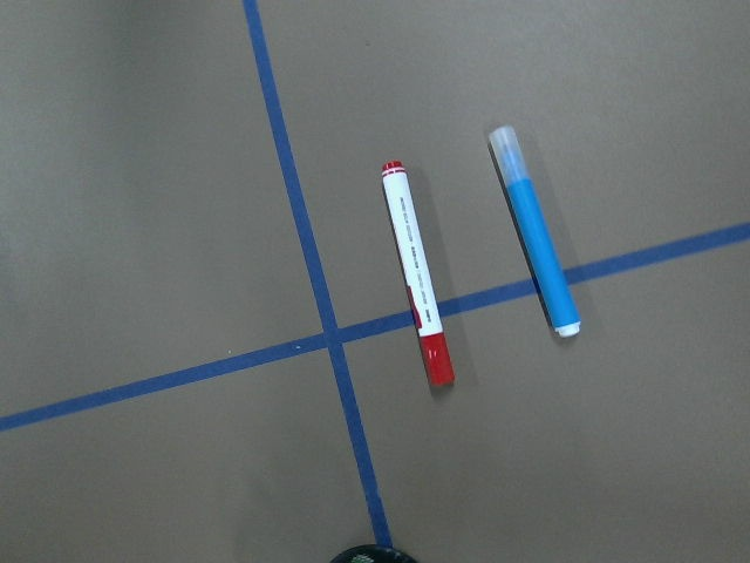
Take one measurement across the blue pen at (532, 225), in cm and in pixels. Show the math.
Physical size ≈ 13.3 cm
Endpoints: (498, 129), (571, 336)
Size in pixels = √((571 − 498)² + (336 − 129)²) = 219 px
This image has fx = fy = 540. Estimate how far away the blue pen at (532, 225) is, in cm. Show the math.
Depth = focal length × physical size / size in pixels = 540 × 13.3 / 219 = 32.8 cm
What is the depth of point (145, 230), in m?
0.394
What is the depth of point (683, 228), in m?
0.317
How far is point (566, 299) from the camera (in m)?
0.318
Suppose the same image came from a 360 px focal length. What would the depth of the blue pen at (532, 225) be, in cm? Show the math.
Depth = focal length × physical size / size in pixels = 360 × 13.3 / 219 = 21.9 cm
